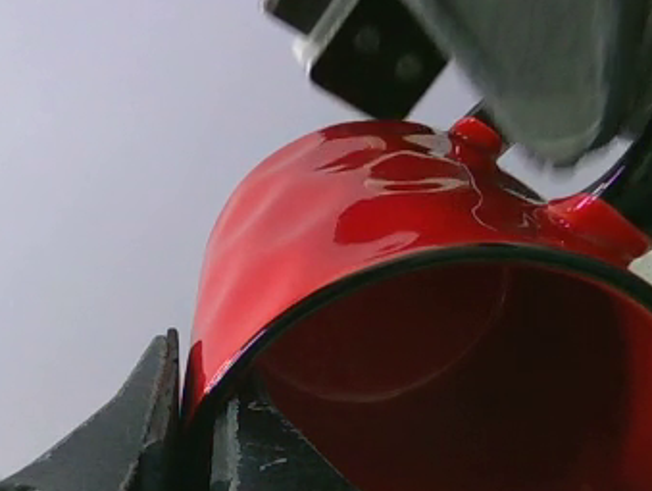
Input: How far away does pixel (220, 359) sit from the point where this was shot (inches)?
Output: 4.3 in
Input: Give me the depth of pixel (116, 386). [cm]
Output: 67.5 cm
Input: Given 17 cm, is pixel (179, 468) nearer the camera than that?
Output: Yes
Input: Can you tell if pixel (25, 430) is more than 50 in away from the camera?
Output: No
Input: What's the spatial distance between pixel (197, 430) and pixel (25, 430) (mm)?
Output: 634 mm
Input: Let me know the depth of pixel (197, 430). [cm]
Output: 9.6 cm
